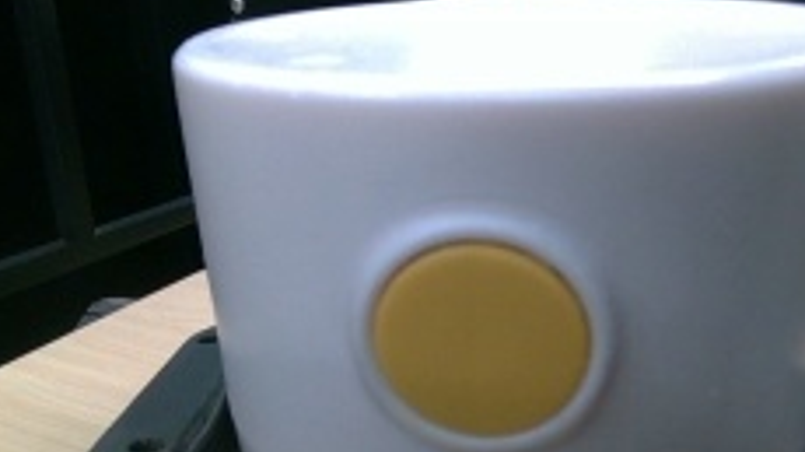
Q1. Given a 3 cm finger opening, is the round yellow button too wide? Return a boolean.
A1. false

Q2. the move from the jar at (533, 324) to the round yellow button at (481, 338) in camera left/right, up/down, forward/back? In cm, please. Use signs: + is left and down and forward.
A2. [0.4, 0.1, 0.1]

